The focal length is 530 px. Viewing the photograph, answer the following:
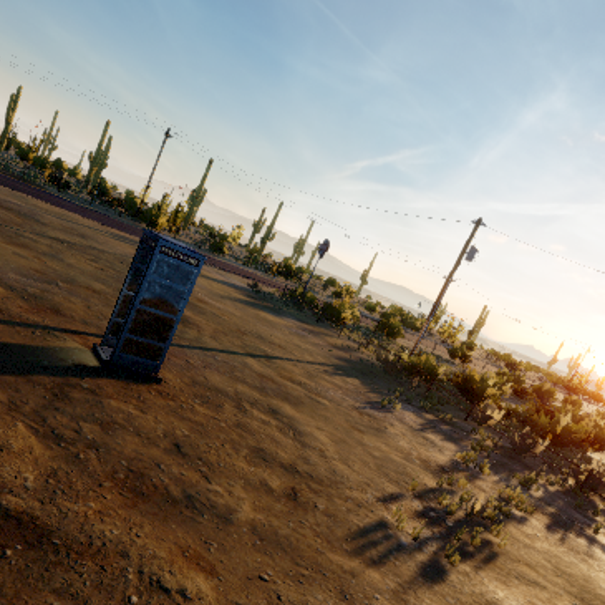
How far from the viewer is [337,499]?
873cm

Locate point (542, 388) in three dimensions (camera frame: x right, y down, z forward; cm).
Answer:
(2166, 809, 4892)

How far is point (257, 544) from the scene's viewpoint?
635 centimetres

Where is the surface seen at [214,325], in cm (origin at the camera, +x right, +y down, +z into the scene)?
(-313, 89, 1849)

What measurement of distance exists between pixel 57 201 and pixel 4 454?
31338 millimetres

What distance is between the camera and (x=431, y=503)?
10739 millimetres

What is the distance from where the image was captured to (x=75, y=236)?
24160 millimetres

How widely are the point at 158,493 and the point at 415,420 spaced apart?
12918 mm

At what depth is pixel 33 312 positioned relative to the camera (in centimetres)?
1140

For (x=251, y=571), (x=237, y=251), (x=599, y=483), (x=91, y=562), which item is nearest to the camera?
(x=91, y=562)

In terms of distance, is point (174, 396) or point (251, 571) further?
point (174, 396)

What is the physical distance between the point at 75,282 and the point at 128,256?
9.43 meters

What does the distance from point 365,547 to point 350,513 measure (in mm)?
941

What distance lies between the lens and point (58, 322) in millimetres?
11471

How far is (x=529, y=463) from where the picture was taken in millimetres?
19330

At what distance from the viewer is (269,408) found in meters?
12.1

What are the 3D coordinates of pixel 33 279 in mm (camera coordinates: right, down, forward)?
(-7383, -583, 14260)

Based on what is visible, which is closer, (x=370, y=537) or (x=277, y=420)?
(x=370, y=537)

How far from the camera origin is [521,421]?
84.2 ft

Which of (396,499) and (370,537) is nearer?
(370,537)

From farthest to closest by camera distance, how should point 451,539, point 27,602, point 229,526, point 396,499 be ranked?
point 396,499
point 451,539
point 229,526
point 27,602

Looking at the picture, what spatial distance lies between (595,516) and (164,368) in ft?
44.0

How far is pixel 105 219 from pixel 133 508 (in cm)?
3268
